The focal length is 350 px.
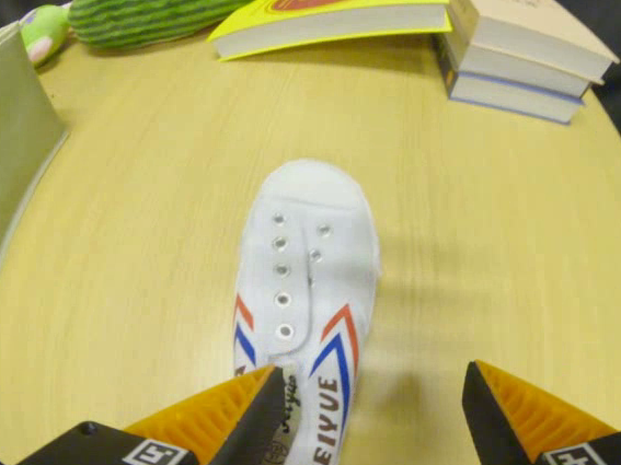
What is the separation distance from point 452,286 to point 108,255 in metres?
0.26

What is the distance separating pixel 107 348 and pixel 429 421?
0.728ft

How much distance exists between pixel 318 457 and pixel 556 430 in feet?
0.41

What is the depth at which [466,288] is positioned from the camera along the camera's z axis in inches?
9.06

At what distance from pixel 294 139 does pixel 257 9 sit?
0.24 m

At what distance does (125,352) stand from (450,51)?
0.45 metres

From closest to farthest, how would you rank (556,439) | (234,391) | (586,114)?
(556,439) → (234,391) → (586,114)

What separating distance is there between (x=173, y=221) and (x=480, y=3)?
1.176ft

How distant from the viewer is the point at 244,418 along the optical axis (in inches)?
4.09

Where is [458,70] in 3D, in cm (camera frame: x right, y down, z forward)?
(14.3, -19.4, 30.3)

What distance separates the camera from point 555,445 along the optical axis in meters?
0.06

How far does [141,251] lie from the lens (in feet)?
0.80

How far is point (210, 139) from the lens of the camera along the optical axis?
301 mm

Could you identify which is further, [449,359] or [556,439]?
[449,359]

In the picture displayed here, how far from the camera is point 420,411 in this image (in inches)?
7.32

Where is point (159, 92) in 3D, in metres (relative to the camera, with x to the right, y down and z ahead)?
(-0.180, -0.177, 0.343)

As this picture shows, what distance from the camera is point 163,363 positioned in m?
0.20

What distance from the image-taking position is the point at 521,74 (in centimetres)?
28.3

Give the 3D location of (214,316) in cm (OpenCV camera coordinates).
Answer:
(-6.5, 6.2, 21.9)

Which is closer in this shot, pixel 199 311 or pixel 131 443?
pixel 131 443

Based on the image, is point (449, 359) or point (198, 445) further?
point (449, 359)

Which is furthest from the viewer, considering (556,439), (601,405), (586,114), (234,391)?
(586,114)

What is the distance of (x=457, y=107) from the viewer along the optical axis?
1.091 feet
